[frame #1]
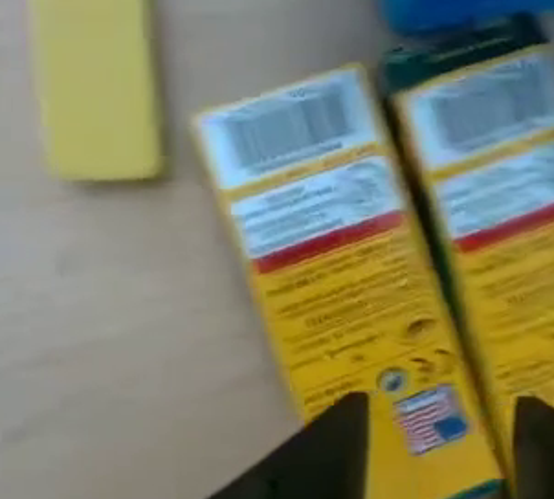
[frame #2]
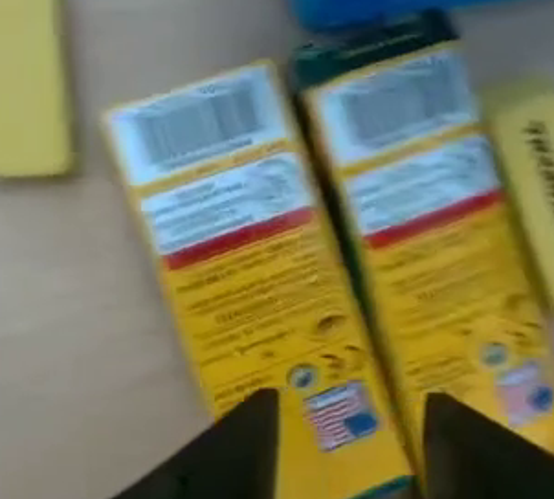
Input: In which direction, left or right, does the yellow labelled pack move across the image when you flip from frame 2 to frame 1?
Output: Right.
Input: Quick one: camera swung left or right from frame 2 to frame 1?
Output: Left.
